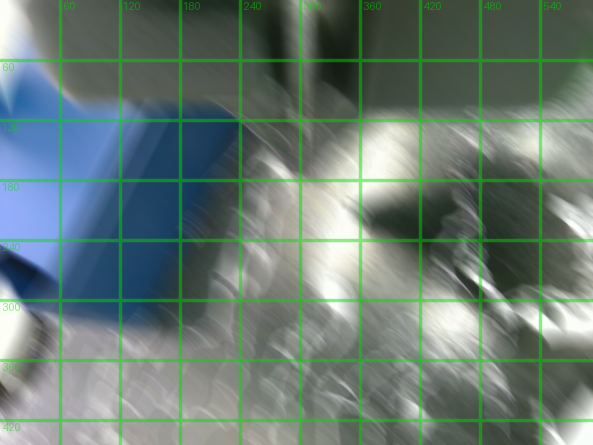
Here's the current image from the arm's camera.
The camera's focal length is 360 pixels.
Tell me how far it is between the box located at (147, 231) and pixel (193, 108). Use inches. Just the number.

3

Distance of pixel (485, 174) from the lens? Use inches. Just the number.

5

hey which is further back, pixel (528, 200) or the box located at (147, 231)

box located at (147, 231)

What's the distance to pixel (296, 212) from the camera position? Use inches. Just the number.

7

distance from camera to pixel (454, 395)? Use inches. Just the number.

4

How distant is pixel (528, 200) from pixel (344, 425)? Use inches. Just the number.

4

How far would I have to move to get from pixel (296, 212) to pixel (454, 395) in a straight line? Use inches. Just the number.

4

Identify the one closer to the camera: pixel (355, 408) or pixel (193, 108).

pixel (355, 408)

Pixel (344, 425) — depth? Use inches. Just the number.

5

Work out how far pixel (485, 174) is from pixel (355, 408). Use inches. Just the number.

4

